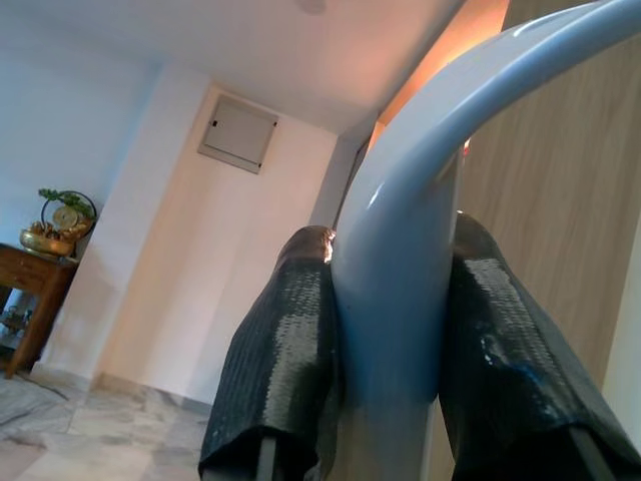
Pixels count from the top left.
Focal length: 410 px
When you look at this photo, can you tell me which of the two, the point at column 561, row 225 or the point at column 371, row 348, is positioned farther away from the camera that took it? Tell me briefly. The point at column 561, row 225 is the farther one.
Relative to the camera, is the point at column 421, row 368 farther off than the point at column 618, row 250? no
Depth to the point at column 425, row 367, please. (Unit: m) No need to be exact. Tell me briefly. Around 0.07 m.
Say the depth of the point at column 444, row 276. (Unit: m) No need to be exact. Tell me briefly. That's 0.07 m.
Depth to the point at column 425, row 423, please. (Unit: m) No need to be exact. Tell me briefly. 0.08 m.
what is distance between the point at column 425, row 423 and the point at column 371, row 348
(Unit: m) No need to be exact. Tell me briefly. Somewhere around 0.02 m.
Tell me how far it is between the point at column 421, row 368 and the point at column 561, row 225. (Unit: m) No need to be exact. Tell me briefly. The distance is about 0.97 m.
